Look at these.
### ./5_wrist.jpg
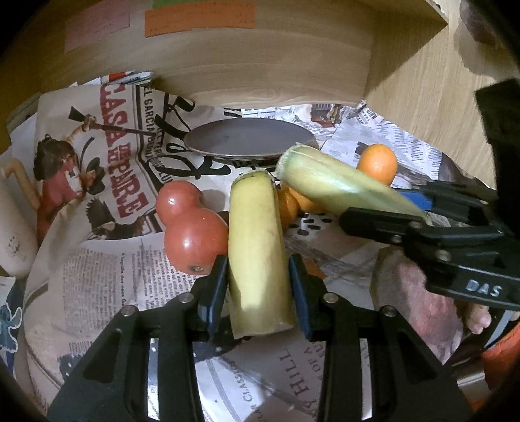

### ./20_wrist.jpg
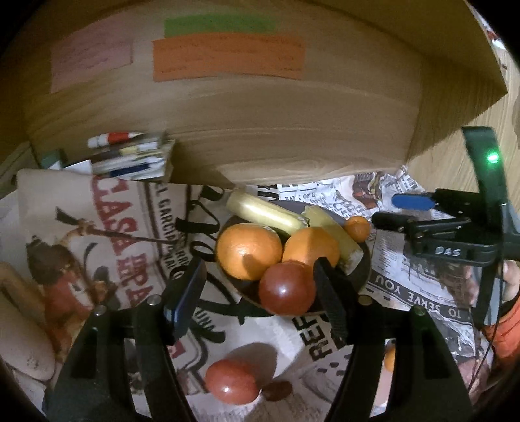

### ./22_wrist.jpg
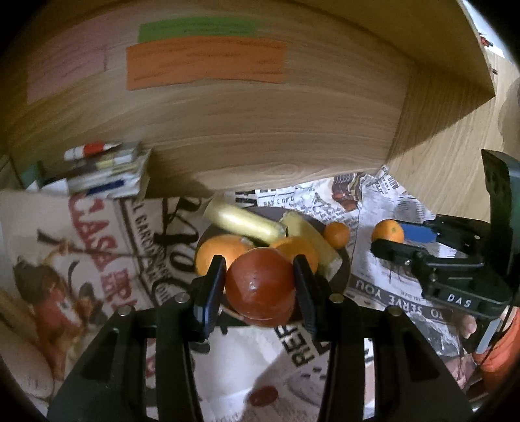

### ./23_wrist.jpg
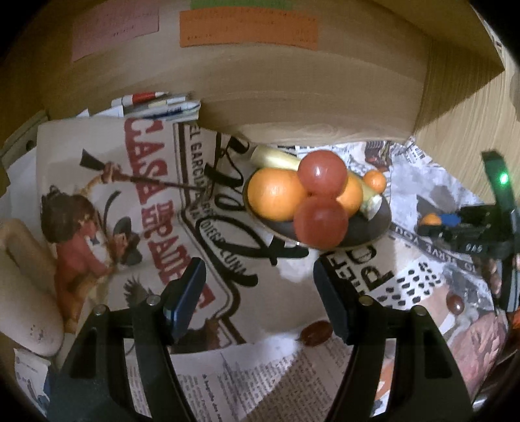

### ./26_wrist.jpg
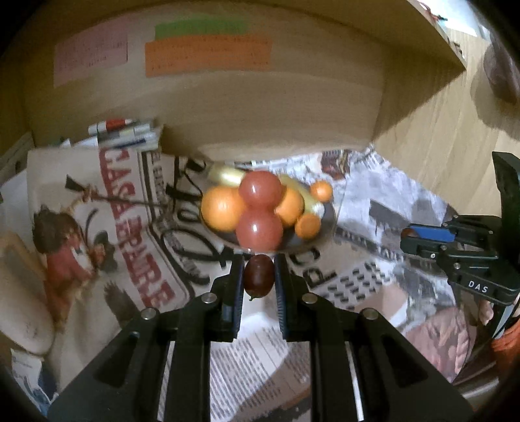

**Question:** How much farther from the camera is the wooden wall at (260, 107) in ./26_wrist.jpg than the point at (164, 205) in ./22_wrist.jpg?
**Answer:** 13.1 cm

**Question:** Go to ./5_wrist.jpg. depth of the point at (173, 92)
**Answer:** approx. 30.7 cm

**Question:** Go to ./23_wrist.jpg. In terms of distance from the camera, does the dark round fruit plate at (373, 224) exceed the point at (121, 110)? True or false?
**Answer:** true

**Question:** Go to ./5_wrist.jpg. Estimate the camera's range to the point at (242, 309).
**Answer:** approx. 9.0 cm

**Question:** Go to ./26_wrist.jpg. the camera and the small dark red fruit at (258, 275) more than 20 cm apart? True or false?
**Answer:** false

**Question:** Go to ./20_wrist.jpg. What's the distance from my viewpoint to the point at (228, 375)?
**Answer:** approx. 10.6 cm

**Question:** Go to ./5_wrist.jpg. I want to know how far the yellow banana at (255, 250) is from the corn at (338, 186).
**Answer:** approx. 6.4 cm

